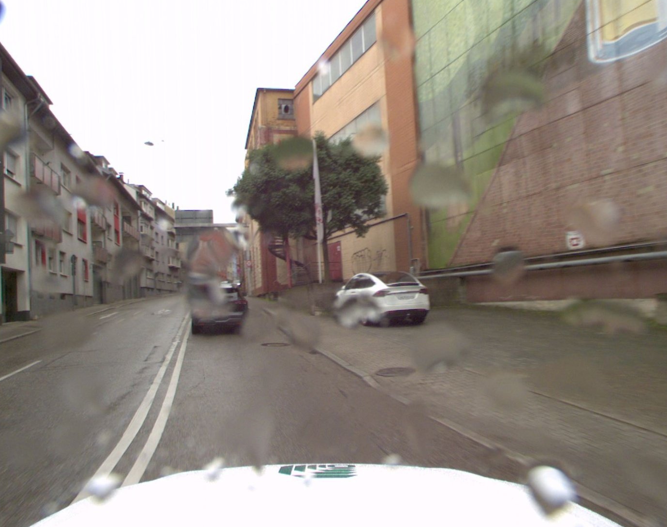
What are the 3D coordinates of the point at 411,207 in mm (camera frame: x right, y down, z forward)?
(3950, -2786, 24649)

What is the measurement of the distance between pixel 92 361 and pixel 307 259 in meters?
26.3

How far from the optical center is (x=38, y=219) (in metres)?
23.0

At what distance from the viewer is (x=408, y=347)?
10.7 meters

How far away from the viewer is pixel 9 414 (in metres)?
5.92

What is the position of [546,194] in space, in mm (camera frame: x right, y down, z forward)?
(7747, -2444, 17685)

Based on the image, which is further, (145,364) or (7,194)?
(7,194)

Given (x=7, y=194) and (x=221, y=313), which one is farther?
(x=7, y=194)

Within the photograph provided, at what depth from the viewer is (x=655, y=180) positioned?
47.0ft

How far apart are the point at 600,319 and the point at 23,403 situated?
15627 mm

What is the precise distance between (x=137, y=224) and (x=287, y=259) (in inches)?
1173

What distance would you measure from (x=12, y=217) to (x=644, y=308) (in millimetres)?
24967

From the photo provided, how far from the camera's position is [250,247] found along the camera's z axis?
4769 cm

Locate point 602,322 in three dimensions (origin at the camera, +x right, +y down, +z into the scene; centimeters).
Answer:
(801, 177, 1436)

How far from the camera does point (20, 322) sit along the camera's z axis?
21166 millimetres

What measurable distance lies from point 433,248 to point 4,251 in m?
18.9

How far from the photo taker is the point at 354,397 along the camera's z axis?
22.3ft

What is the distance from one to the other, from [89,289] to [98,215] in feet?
28.0

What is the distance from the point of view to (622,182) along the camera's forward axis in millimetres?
15169

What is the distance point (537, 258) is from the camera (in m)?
17.6

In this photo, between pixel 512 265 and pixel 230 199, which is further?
pixel 230 199

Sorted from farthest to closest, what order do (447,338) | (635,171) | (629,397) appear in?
(635,171), (447,338), (629,397)

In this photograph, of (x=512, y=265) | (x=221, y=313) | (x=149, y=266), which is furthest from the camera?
(x=149, y=266)
